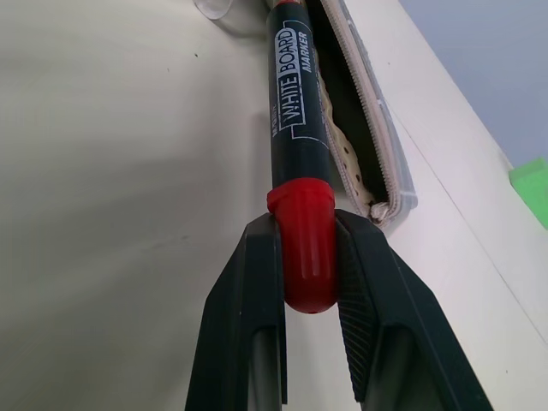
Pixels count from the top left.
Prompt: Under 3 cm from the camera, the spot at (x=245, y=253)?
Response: No.

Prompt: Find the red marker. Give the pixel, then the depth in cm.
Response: (x=297, y=145), 10.2 cm

